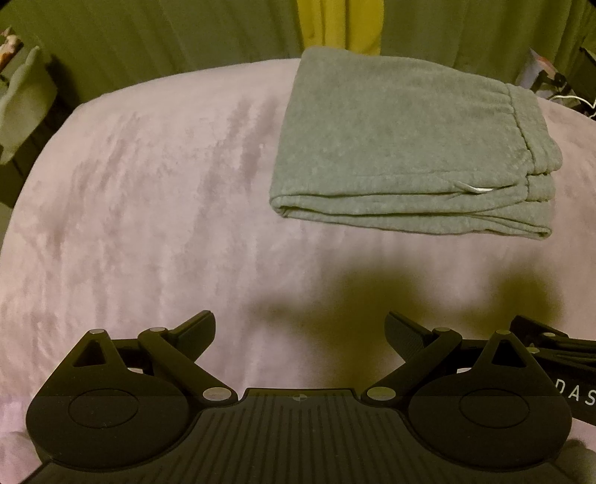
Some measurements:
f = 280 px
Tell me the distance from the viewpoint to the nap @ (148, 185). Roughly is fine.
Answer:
0.35 m
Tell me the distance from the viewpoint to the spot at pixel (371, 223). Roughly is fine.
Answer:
0.29 m
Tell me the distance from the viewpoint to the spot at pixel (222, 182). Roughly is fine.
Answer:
0.33 m
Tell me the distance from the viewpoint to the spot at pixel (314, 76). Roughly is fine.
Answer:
0.33 m
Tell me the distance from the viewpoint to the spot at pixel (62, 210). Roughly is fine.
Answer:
0.37 m
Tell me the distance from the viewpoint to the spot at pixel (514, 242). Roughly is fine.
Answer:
0.27 m
